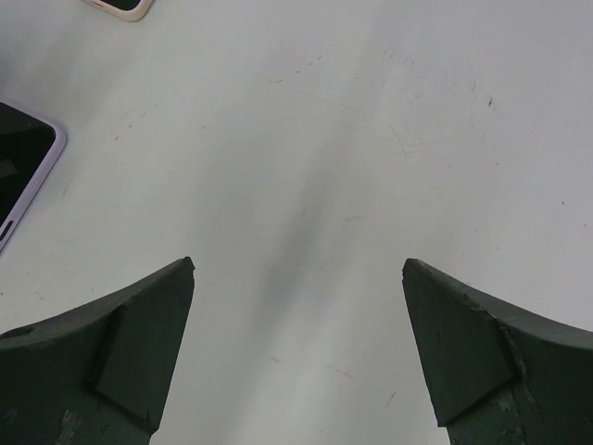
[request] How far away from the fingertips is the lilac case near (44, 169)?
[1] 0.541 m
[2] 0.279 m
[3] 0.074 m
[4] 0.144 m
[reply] 2
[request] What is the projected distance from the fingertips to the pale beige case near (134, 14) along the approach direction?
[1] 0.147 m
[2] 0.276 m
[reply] 2
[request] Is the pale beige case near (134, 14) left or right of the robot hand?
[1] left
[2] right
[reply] 1
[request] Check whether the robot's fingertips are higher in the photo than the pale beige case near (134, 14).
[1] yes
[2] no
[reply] 2
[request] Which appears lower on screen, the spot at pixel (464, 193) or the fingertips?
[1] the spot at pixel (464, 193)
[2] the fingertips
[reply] 2
